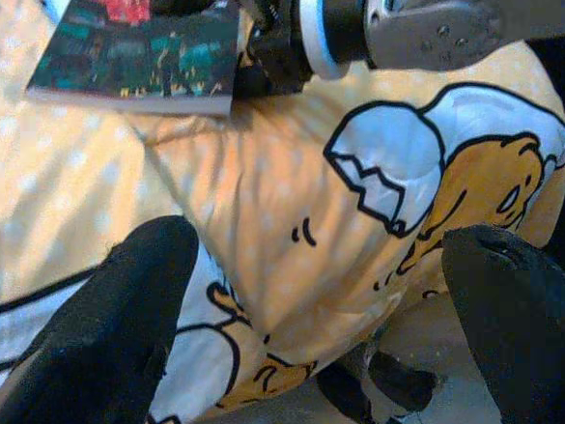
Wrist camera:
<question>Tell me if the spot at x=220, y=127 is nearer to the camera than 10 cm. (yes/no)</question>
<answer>no</answer>
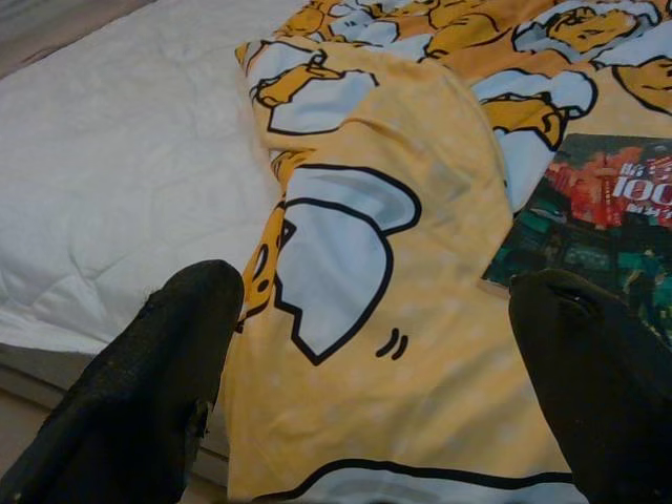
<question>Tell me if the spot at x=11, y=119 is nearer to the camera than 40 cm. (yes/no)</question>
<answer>no</answer>
